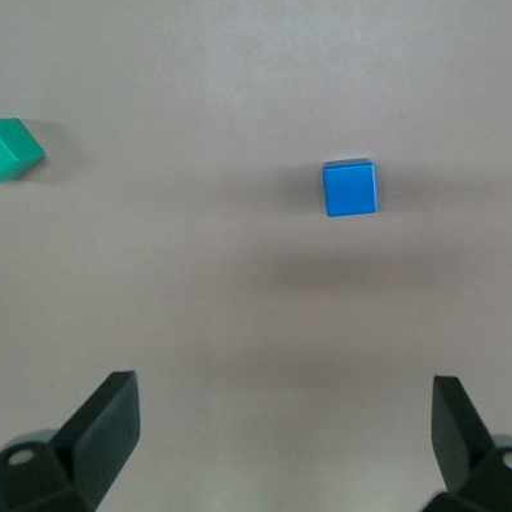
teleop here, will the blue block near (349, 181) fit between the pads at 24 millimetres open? No.
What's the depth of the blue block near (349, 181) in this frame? 48.9 centimetres.
